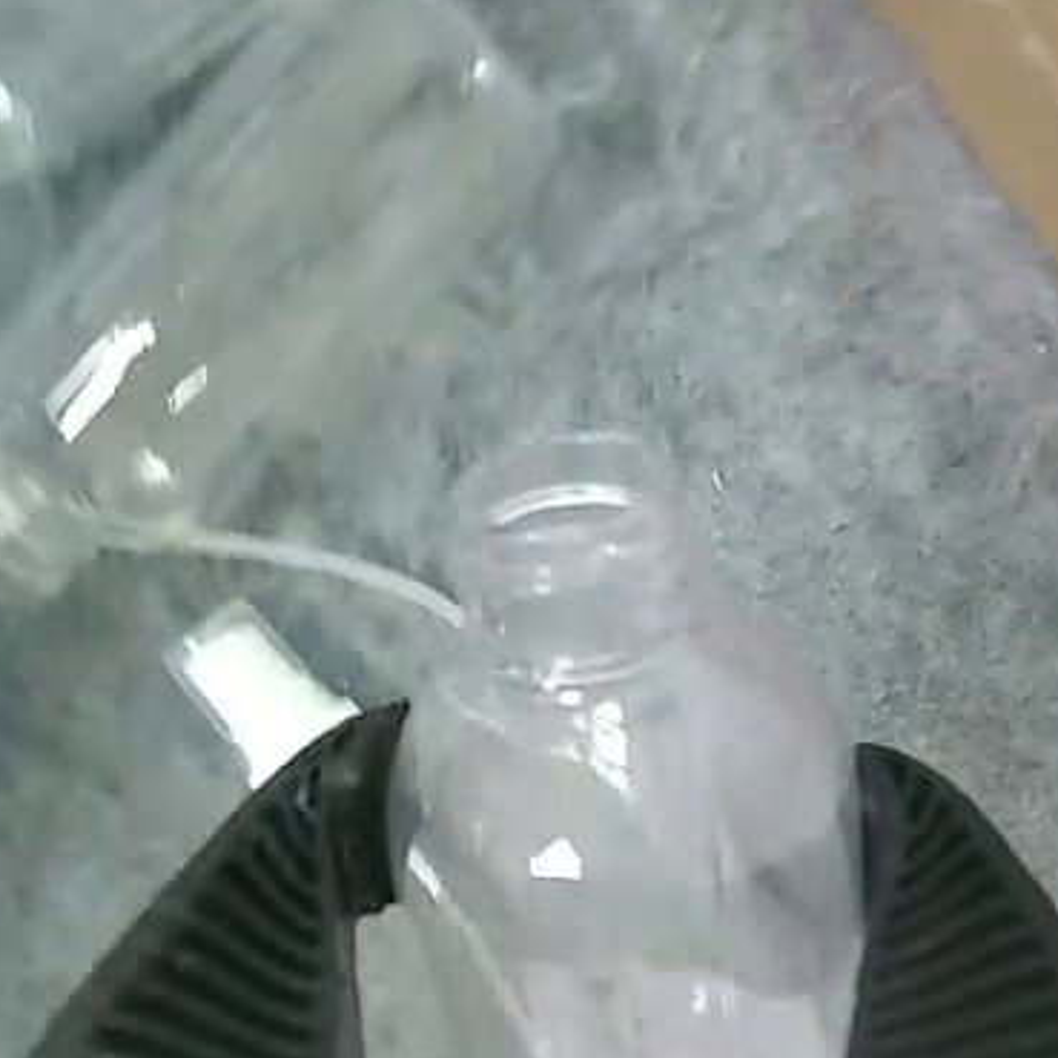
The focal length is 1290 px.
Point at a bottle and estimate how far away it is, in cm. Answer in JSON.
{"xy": [557, 818], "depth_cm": 11.8}
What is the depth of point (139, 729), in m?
0.24
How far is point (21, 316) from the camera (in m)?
0.23
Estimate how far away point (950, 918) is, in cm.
10.4
